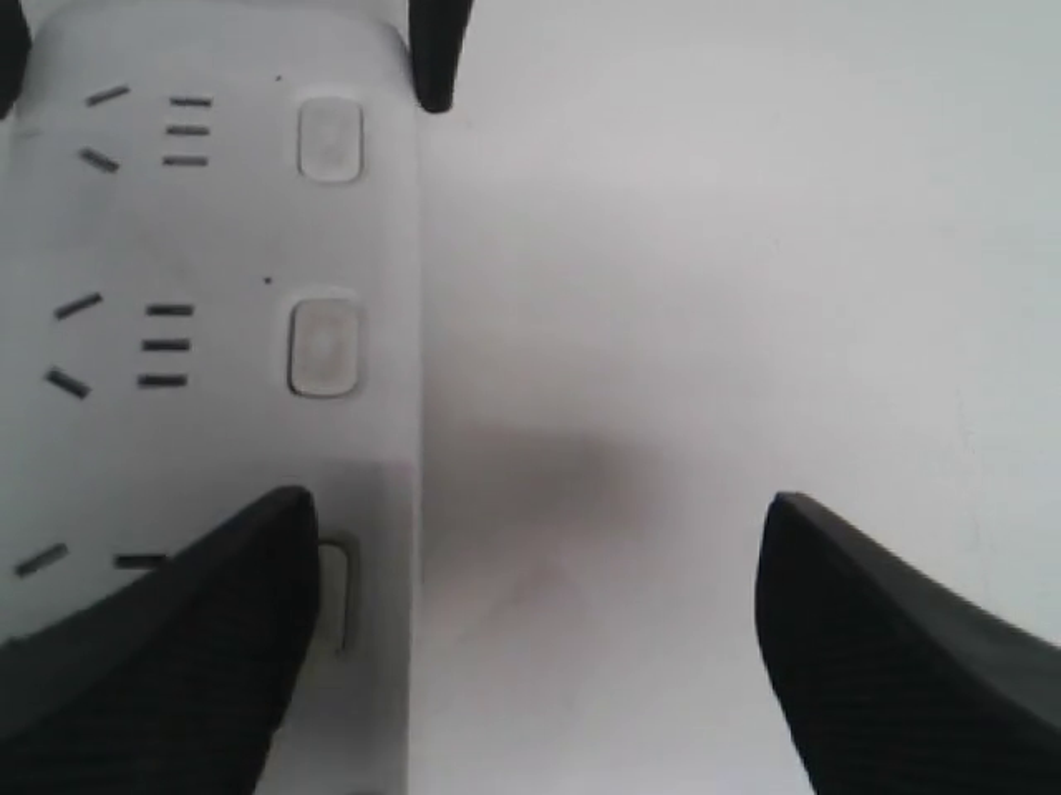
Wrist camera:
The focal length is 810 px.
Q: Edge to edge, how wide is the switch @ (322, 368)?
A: 0.011 m
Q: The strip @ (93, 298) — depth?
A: 0.133 m
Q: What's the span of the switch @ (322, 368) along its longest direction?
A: 0.017 m
